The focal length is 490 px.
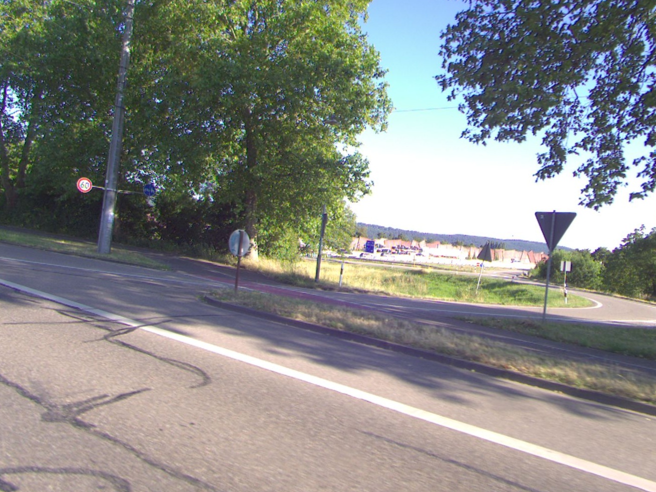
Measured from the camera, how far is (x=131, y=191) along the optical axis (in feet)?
97.7

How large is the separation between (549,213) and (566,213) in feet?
1.52

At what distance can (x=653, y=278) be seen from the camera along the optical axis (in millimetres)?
50964

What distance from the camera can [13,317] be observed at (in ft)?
24.4

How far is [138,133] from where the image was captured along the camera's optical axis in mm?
28026

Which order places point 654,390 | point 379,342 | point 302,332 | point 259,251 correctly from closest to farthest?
1. point 654,390
2. point 379,342
3. point 302,332
4. point 259,251

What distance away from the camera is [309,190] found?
2467 cm

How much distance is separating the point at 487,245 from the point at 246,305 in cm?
1730

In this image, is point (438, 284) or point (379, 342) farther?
point (438, 284)

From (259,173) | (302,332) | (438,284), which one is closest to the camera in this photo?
(302,332)

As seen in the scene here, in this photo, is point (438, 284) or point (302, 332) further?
point (438, 284)

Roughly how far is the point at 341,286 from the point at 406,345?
13.6 metres

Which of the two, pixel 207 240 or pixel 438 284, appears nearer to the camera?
pixel 207 240

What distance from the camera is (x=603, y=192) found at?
11.8 m

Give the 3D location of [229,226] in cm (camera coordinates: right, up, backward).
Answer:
(-595, 115, -3134)

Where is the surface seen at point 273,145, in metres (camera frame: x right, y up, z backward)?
(-2.61, 4.73, -24.75)

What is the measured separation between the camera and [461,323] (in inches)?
503

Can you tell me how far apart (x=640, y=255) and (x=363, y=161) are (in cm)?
4675

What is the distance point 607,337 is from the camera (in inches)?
497

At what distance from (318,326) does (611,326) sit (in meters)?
13.3

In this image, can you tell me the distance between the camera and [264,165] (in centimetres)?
2609

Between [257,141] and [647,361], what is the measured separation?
1689 cm

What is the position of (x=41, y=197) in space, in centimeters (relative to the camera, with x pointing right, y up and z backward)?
(-1964, 321, -3697)
